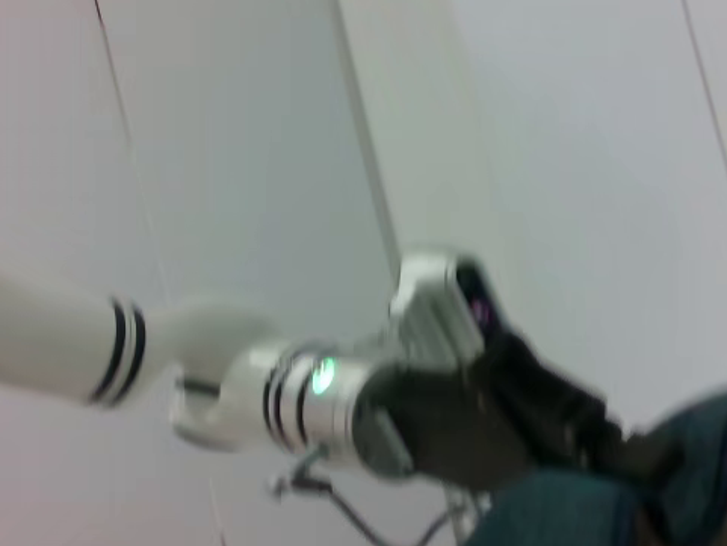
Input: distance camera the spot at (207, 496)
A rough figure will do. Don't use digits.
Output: one hundred thirty-nine centimetres
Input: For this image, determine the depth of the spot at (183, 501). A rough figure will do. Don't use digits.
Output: one hundred thirty-eight centimetres
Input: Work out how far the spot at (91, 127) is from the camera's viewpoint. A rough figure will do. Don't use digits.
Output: one hundred thirty-seven centimetres
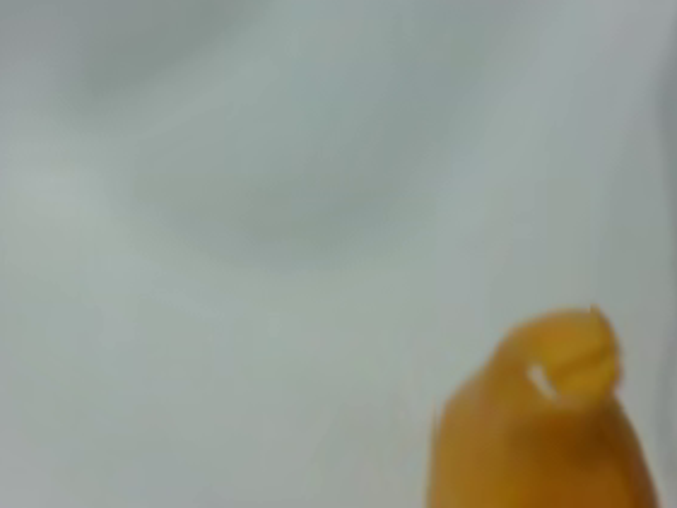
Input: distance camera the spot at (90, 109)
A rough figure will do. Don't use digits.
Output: twenty-seven centimetres
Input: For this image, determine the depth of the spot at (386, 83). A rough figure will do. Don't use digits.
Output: twenty-eight centimetres
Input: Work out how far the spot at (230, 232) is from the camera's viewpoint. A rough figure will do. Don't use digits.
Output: twenty-seven centimetres
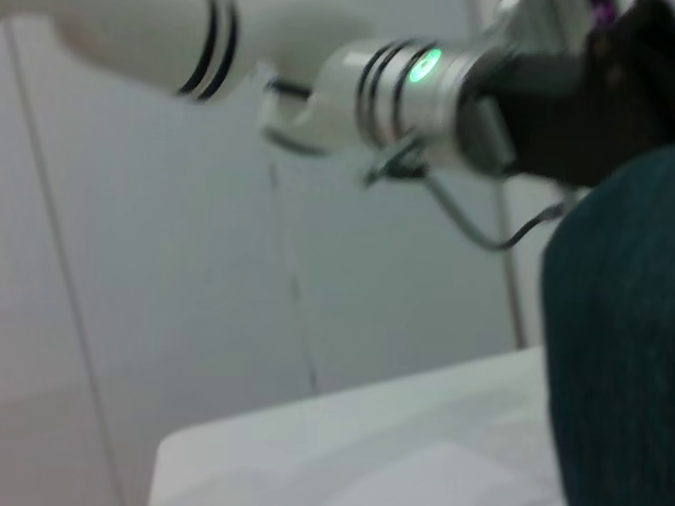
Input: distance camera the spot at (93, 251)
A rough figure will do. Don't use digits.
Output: one hundred forty centimetres
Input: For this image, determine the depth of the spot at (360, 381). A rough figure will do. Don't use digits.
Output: one hundred forty-four centimetres
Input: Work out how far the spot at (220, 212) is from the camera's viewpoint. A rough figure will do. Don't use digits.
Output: one hundred thirty-eight centimetres
